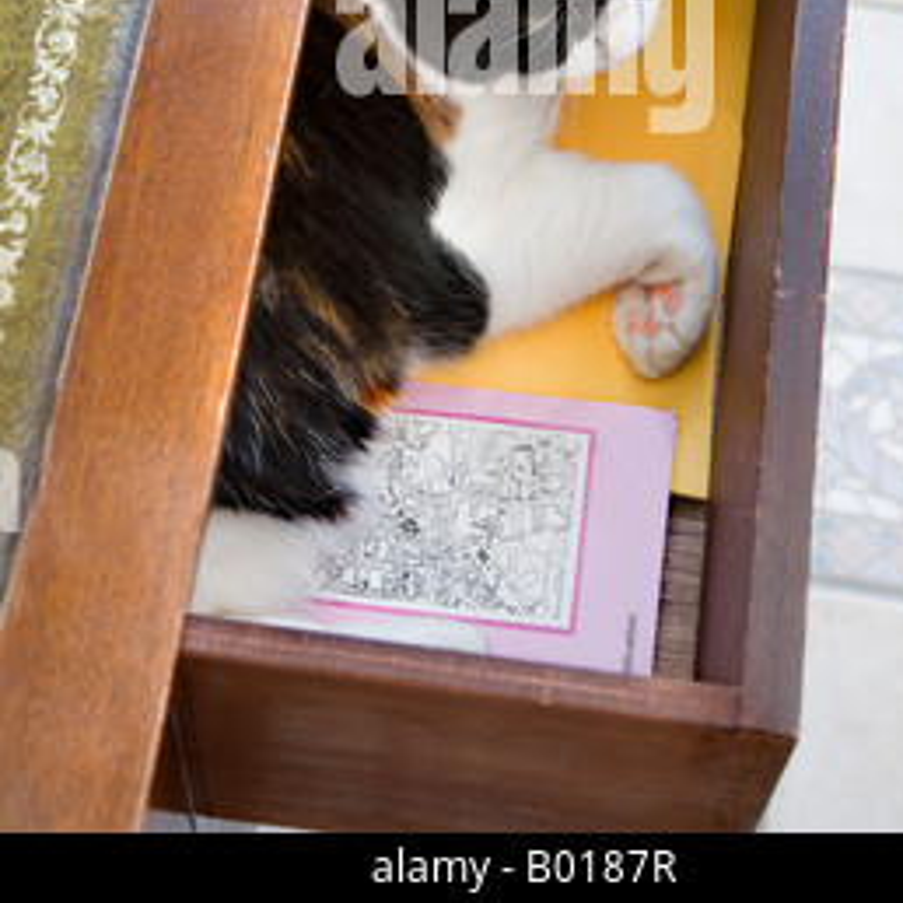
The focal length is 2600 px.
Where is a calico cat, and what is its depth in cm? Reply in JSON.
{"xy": [446, 131], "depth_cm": 112.6}
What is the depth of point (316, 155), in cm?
108.8
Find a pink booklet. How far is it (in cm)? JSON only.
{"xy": [509, 530], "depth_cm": 112.9}
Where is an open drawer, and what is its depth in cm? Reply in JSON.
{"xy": [775, 320], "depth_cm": 97.9}
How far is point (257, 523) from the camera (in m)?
1.07
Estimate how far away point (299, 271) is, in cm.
106.9
